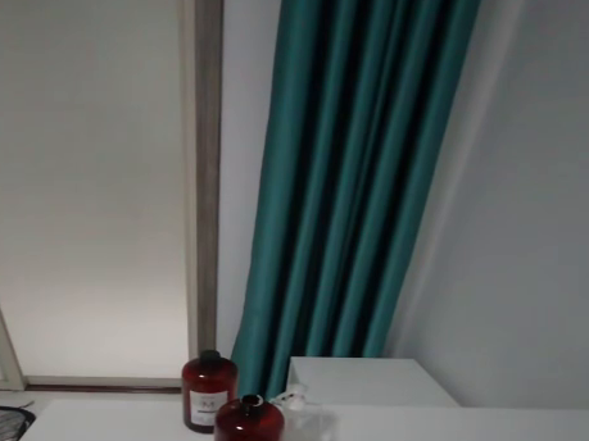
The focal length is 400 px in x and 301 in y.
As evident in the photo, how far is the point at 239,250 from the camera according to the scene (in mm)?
1246

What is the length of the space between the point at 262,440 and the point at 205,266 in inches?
39.69

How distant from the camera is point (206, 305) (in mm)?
1341

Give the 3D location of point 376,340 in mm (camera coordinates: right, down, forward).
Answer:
(284, 522, 1325)

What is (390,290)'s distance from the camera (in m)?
1.269

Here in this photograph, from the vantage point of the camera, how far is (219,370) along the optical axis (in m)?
0.448

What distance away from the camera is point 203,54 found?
1.162 metres

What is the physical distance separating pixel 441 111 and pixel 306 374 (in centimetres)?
99.5

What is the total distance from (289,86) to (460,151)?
1.896 feet

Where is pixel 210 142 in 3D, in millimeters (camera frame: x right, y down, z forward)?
(-232, -268, 1211)

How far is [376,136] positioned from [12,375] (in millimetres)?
1872

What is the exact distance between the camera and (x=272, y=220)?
116.7cm

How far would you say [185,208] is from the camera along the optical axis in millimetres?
1383

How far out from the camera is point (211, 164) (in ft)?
4.018

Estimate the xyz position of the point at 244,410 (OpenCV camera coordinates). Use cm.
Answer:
(-4.5, 24.4, 34.9)

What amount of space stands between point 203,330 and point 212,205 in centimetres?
58.1

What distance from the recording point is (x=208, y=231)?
1.274 m
